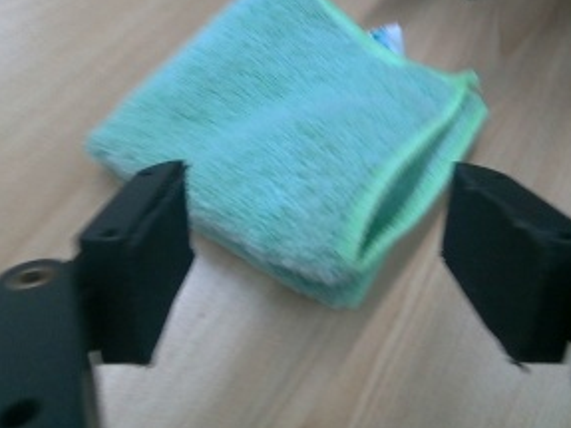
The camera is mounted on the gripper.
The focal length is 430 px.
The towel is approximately 129 millimetres in width.
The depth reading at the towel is 188 millimetres.
